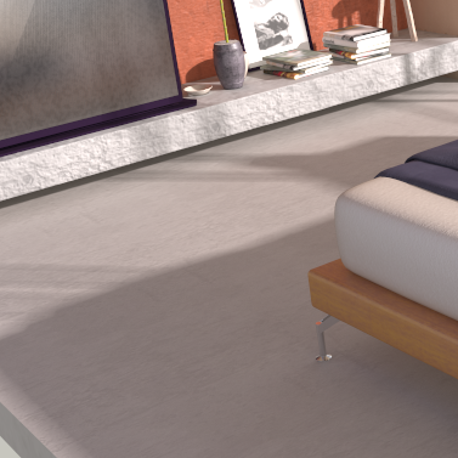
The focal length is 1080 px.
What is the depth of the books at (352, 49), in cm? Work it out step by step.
Endpoints: (325, 46), (389, 45)
Real size ~ 37.0 cm
Size in the image = sqrt((389 - 325)**2 + (46 - 45)**2) = 64 px
Depth = focal length * real size / size in the image = 1080 * 37.0 / 64 = 624.4 cm
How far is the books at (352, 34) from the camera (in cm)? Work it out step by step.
Endpoints: (323, 38), (385, 30)
Real size ~ 36.1 cm
Size in the image = sqrt((385 - 323)**2 + (38 - 30)**2) = 63 px
Depth = focal length * real size / size in the image = 1080 * 36.1 / 63 = 618.9 cm
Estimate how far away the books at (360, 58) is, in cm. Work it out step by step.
Endpoints: (332, 59), (390, 55)
Real size ~ 33.6 cm
Size in the image = sqrt((390 - 332)**2 + (59 - 55)**2) = 58 px
Depth = focal length * real size / size in the image = 1080 * 33.6 / 58 = 625.7 cm
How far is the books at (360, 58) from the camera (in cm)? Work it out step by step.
Endpoints: (331, 58), (390, 56)
Real size ~ 33.6 cm
Size in the image = sqrt((390 - 331)**2 + (58 - 56)**2) = 59 px
Depth = focal length * real size / size in the image = 1080 * 33.6 / 59 = 615.1 cm
